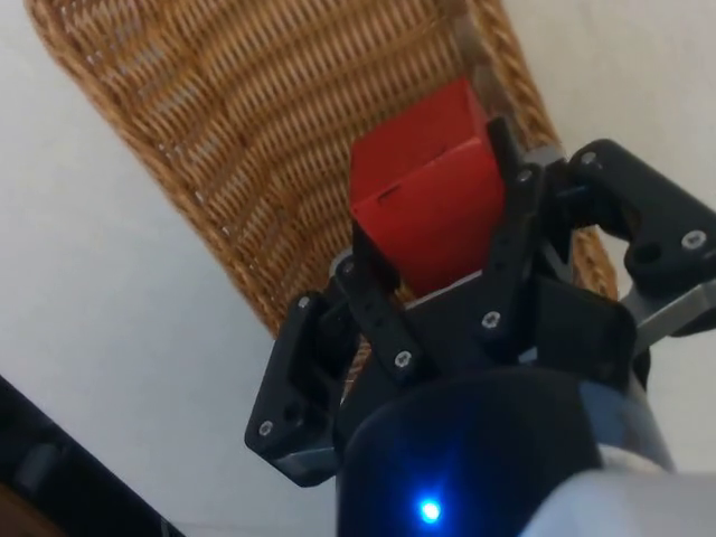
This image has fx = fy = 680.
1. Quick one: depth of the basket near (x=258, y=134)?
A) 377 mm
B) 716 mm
A
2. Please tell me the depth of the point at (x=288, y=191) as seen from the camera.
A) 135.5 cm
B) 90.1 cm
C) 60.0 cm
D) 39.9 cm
D
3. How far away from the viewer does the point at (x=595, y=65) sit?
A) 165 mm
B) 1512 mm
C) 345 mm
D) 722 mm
C
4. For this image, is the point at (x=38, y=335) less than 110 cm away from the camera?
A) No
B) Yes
B
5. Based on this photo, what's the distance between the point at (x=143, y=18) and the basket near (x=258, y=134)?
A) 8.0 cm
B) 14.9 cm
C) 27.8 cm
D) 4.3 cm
A
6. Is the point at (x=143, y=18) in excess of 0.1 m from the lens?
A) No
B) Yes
B
